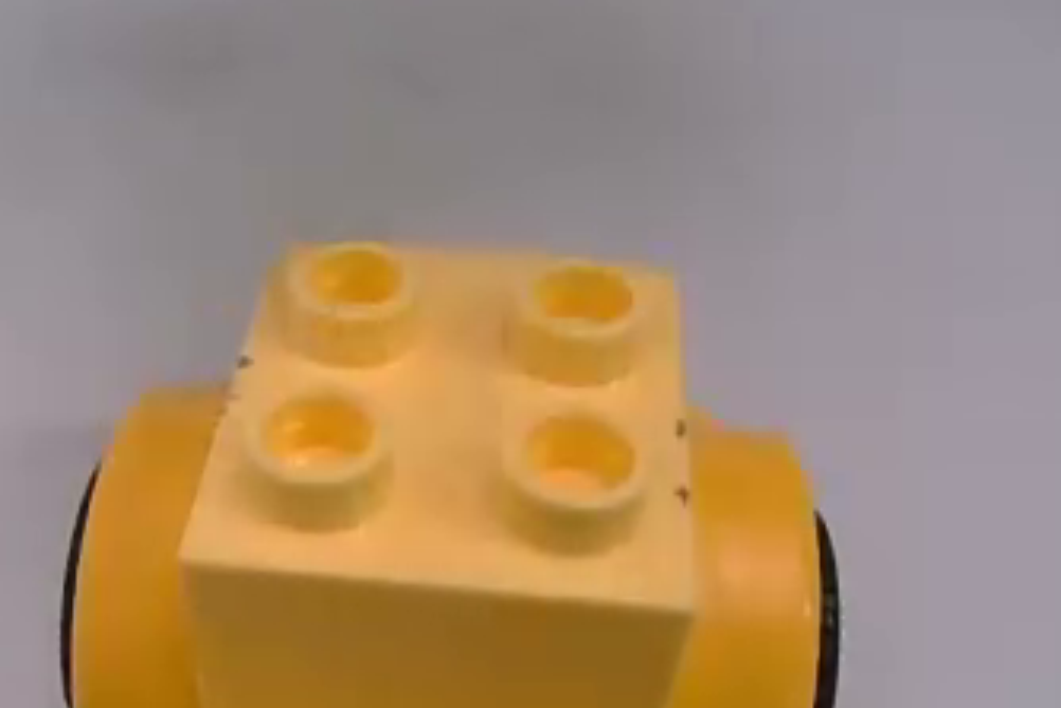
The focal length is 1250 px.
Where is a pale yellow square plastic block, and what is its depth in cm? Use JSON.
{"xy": [439, 550], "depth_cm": 7.7}
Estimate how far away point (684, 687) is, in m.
0.090
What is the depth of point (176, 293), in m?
0.155
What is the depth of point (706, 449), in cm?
10.0
